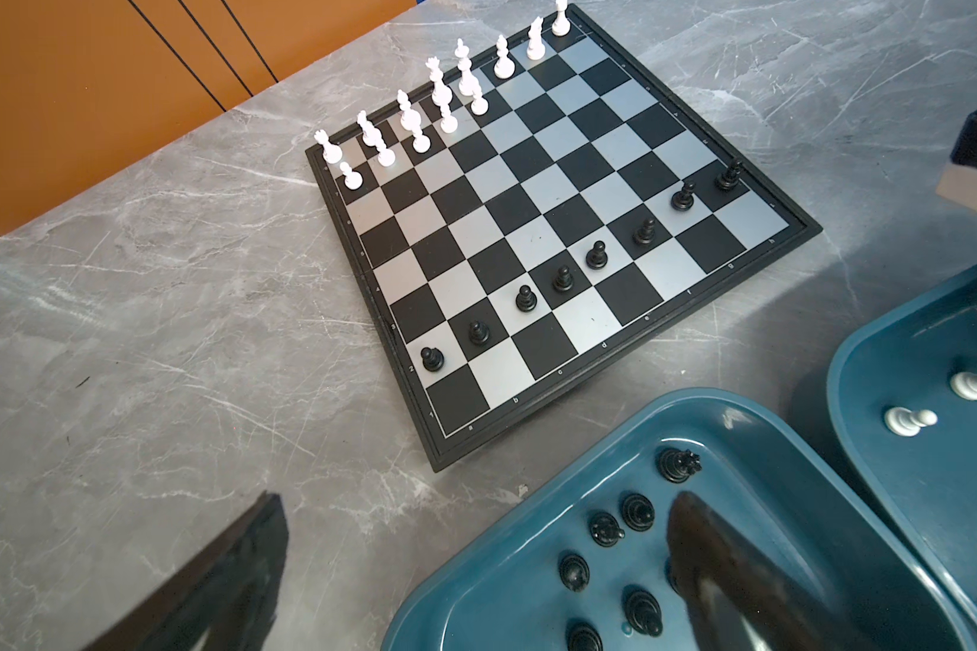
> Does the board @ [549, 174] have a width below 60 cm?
Yes.
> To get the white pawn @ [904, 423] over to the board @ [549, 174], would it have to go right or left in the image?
Left.
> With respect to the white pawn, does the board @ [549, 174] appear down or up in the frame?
Up.
